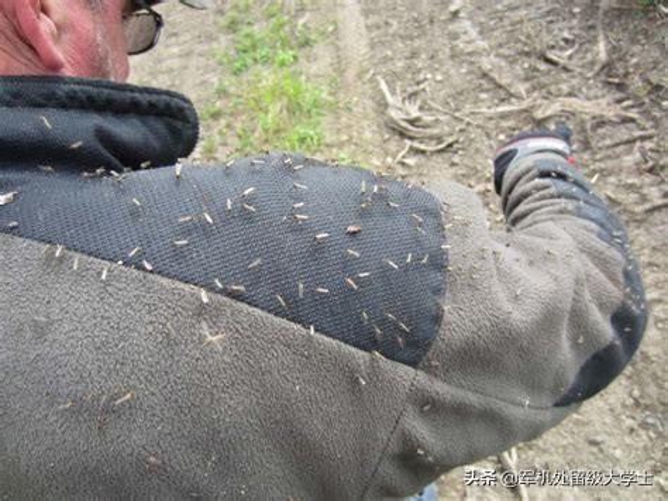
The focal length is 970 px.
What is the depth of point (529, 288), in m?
0.746
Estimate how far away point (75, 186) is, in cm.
66.9
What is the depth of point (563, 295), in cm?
76.6
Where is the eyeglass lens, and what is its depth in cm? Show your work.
Position in the image: (140, 31)
Opposite edges: (137, 52), (144, 13)
Size in the image = √((144 − 137)² + (52 − 13)²) = 40 px
Physical size ≈ 3.8 cm
Distance = focal length × physical size ÷ size in the image = 970 × 3.8 ÷ 40 = 92.2 cm
